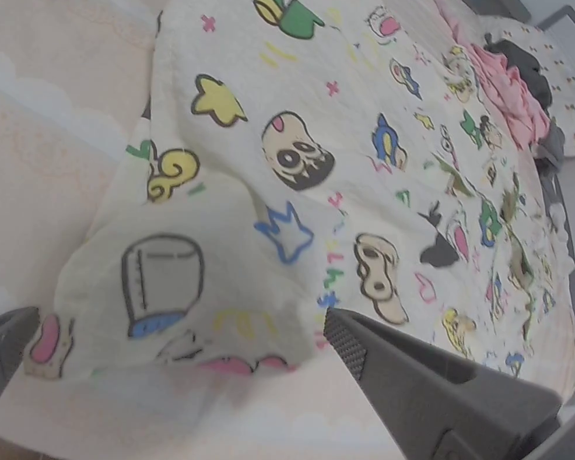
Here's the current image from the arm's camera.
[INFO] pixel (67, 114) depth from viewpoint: 3.5 inches.
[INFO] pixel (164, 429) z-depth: 4.0 inches.
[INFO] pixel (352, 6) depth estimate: 10.7 inches.
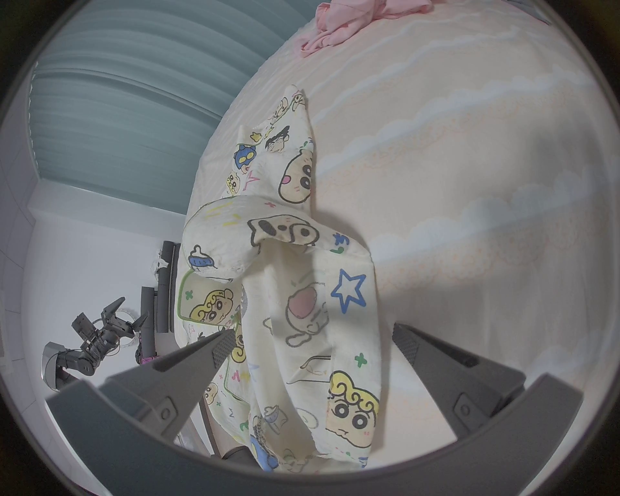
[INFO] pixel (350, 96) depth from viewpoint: 4.9 inches.
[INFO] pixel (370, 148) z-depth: 4.0 inches.
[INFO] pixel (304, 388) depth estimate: 3.7 inches.
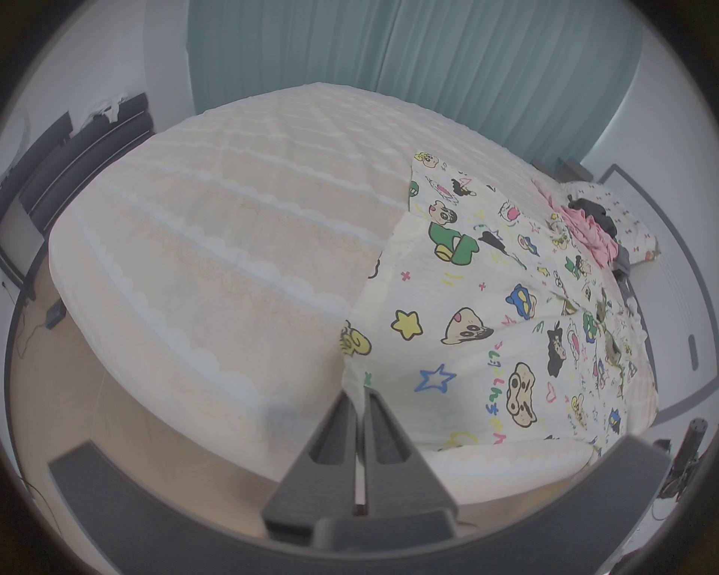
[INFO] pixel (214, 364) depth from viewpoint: 4.1 inches.
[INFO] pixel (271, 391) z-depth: 4.1 inches.
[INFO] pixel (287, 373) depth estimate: 4.3 inches.
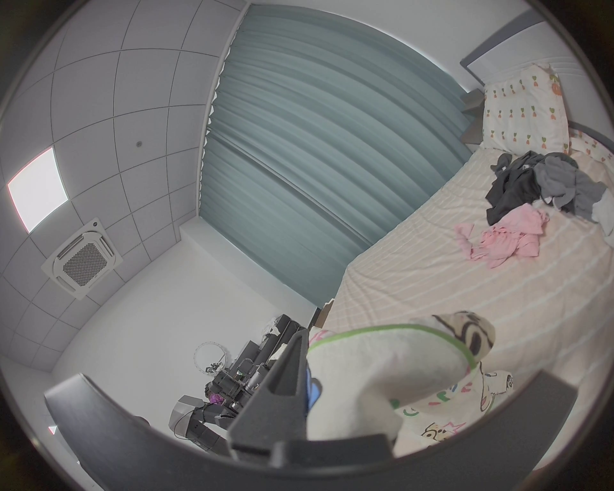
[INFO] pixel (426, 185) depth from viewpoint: 47.0 inches.
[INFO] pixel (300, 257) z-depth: 90.3 inches.
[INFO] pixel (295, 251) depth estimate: 89.4 inches.
